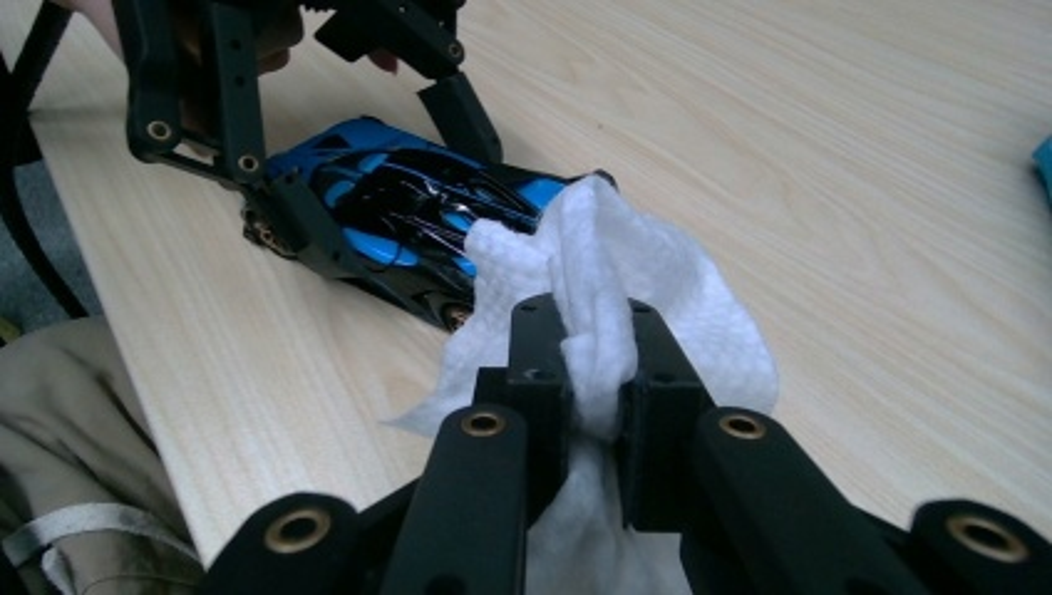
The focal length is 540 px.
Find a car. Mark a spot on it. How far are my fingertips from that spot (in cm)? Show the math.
Where the fingertips would meet: pixel (567, 338), depth ≈ 11.2 cm
Car: pixel (403, 192), depth ≈ 18.8 cm
Forward = object depth - fingertip depth = 18.8 - 11.2 = 7.6 cm
Right of the fingertips ≈ -5.1 cm
Down from the fingertips ≈ -4.6 cm
Distance = √(forward² + right² + down²) = √(7.6² + (-5.1)² + (-4.6)²) = 10.2 cm
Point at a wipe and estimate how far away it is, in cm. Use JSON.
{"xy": [604, 254], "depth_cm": 9.6}
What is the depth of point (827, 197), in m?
0.229
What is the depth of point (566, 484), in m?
0.080
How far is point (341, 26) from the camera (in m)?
0.197
